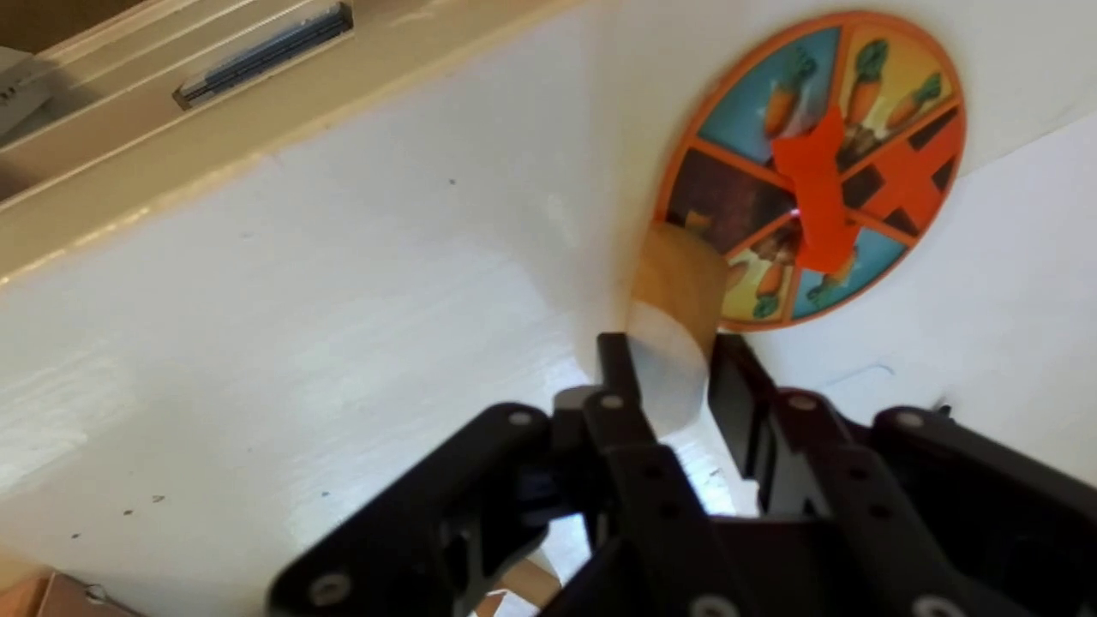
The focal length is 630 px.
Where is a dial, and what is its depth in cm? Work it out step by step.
Location: (737, 194)
Opposite edges: (700, 237), (957, 76)
Size in the image = √((957 - 700)² + (237 - 76)²) = 303 px
Physical size ≈ 8.2 cm
Distance from the camera = focal length · physical size / size in the image = 630 · 8.2 / 303 = 17.0 cm
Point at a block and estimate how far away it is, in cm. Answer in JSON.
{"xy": [679, 286], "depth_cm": 16.6}
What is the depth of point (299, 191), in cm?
14.2
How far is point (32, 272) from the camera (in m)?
0.137
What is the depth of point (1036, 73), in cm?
18.2
